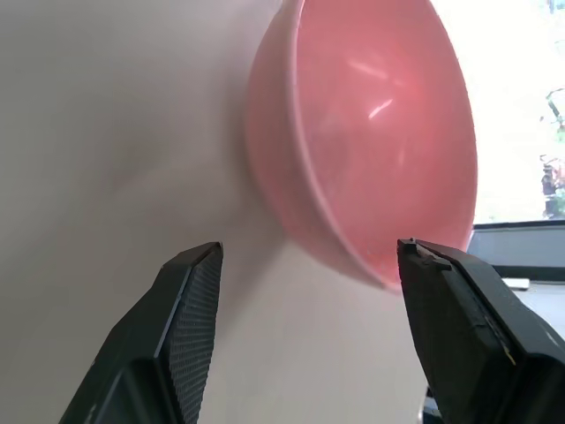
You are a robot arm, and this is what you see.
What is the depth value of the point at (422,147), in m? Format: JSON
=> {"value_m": 0.197}
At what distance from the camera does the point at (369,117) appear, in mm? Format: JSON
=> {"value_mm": 192}
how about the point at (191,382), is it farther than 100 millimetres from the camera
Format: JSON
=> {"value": false}
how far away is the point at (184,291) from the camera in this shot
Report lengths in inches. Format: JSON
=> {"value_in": 2.8}
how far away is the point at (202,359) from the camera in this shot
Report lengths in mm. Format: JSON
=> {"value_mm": 78}
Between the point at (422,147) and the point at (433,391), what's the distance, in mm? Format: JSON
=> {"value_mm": 152}
